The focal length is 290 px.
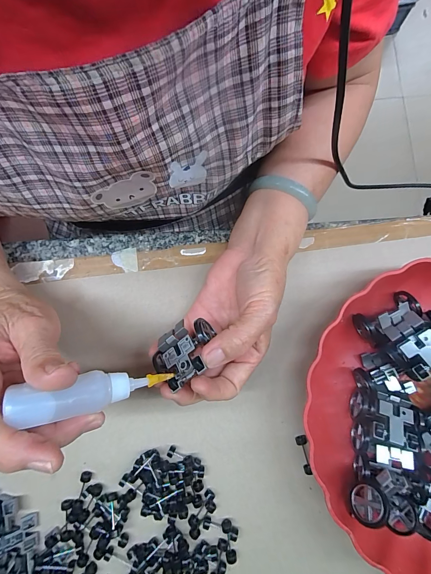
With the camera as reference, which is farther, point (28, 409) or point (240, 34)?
point (240, 34)

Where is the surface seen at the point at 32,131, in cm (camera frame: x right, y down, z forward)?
(-11.3, -9.6, 18.0)

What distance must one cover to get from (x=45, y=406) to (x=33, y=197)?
0.532 feet

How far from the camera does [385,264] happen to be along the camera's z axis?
278 millimetres

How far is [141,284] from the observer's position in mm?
286

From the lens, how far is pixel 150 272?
288 millimetres

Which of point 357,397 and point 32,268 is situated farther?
point 32,268

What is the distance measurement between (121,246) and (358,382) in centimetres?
26.0

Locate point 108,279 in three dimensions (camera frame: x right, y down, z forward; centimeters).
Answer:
(-10.5, -0.8, 28.7)

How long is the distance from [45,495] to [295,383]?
24.4 centimetres

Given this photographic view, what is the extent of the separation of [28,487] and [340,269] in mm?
347

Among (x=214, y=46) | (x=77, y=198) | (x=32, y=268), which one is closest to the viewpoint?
(x=214, y=46)

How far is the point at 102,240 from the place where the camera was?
11.84 inches

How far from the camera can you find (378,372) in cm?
25.2

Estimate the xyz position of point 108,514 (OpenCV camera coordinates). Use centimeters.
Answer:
(-9.1, 19.4, 24.8)

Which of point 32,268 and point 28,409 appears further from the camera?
point 32,268

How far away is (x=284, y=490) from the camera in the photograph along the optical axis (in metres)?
0.254

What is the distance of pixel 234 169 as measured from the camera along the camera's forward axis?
9.70 inches

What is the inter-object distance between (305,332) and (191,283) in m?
0.117

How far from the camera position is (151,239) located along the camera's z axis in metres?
0.299

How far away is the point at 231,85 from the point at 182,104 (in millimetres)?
36

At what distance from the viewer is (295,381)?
0.873ft

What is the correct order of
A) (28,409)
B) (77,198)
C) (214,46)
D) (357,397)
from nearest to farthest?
(28,409), (214,46), (77,198), (357,397)
